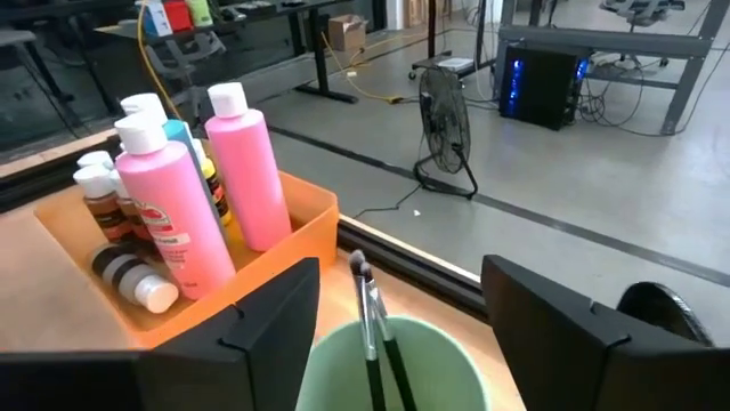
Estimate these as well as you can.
Suppose the pale green cup seen at [388, 365] and the pink bottles seen at [249, 171] switched positions. On which side of the pale green cup seen at [388, 365] would the pink bottles seen at [249, 171] then be, left or right? -> right
Between the pink bottles seen at [249, 171] and the image centre, which has the larger pixel x-coordinate, the object or the centre? -> the centre
Someone says the pink bottles seen at [249, 171] is farther from the camera than the pale green cup seen at [388, 365]. Are they right? -> yes
Scanning this photo from bottom to top, which of the pink bottles seen at [249, 171] or the pale green cup seen at [388, 365] do you reach last? -> the pink bottles
